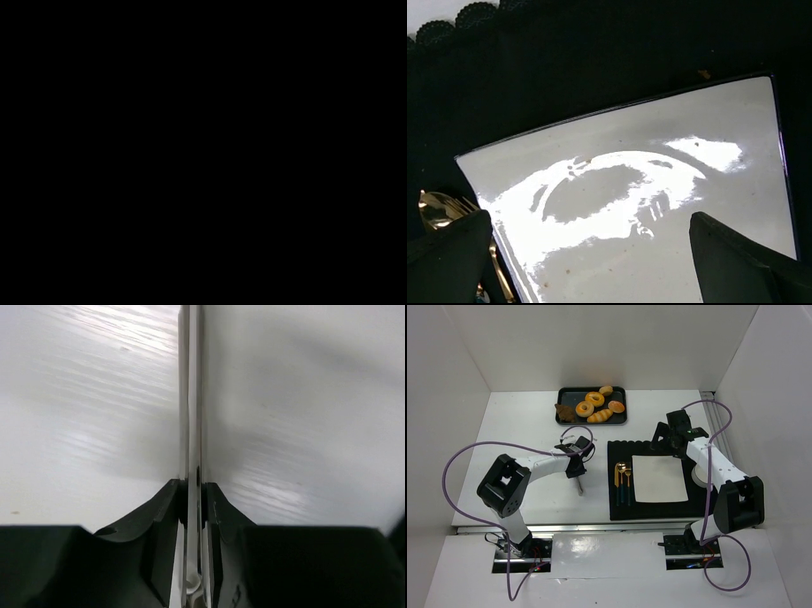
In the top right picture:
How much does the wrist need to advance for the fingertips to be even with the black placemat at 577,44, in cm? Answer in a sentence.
To be level with the black placemat at 577,44, the gripper must still advance 12.9 centimetres.
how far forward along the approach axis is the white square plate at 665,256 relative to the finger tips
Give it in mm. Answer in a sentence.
The approach-axis offset between the TCP and the white square plate at 665,256 is 36 millimetres.
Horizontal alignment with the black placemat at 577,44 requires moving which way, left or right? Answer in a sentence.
To grasp the black placemat at 577,44, the jaws have to slide left.
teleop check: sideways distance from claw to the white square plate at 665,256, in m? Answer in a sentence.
The sideways correction needed to align the end effector with the white square plate at 665,256 is 0.052 metres to the right.
